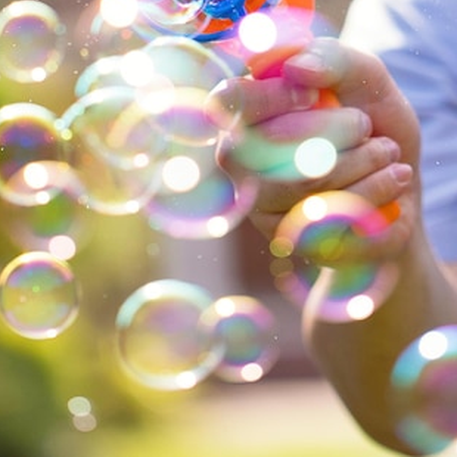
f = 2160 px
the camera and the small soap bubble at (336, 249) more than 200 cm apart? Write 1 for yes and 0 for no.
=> 0
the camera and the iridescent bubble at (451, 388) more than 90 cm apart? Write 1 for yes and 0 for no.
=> 1
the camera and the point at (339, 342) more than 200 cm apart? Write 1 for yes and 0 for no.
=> 0
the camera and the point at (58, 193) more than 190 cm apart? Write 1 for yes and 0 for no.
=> 0
